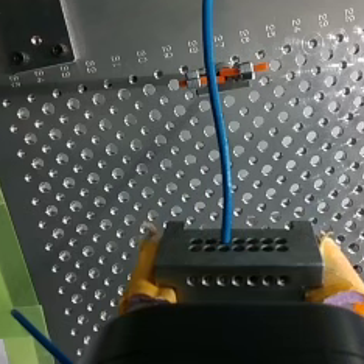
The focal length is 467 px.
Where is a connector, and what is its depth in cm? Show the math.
Position in the image: (237, 254)
Endpoints: (156, 262), (321, 262)
Size in pixels = 321 - 156 = 165 px
True size ≈ 4.1 cm
Distance from the camera = focal length * true size / size in pixels = 467 * 4.1 / 165 = 11.6 cm
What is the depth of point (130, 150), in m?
0.374
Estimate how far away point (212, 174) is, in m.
0.380
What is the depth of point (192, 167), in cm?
37.8
